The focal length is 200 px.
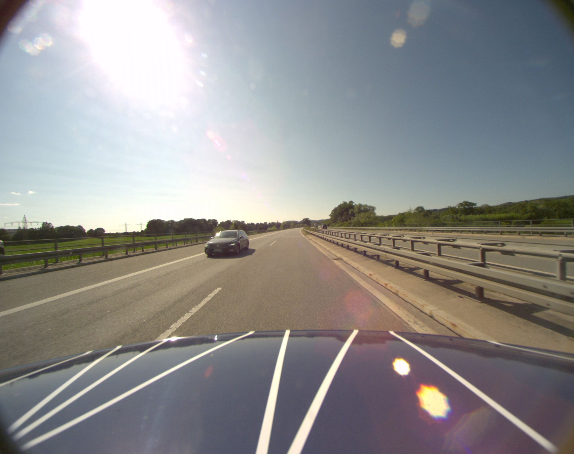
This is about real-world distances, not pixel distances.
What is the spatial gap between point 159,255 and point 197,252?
2.28 metres

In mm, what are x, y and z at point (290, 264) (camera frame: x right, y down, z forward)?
(100, 1543, 8941)

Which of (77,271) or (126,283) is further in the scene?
(77,271)

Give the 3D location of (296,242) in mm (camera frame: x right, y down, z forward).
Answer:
(860, 1367, 20558)

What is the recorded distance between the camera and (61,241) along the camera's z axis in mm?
9696

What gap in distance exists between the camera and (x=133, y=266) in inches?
366

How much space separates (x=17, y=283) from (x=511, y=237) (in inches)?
1086

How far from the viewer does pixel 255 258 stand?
10848mm

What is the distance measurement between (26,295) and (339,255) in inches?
427

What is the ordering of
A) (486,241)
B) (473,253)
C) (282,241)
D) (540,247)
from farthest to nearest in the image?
(282,241)
(486,241)
(540,247)
(473,253)

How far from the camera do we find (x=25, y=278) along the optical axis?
23.1 feet

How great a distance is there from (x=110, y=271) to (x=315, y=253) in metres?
9.94

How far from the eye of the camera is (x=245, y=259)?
10585 millimetres

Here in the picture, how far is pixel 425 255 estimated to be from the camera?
7.62 meters

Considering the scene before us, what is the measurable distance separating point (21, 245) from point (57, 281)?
11.3 feet

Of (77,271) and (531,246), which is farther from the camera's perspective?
(531,246)

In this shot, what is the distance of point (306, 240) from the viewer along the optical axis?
937 inches

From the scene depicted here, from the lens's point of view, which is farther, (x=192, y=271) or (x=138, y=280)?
(x=192, y=271)

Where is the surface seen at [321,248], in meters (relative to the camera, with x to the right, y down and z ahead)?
(2.50, 1.40, 14.94)

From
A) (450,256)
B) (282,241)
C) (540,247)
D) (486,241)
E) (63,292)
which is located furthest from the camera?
(282,241)

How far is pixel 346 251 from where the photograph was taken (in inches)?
444

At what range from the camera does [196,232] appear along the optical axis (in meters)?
23.2

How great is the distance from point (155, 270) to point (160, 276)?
5.72 feet
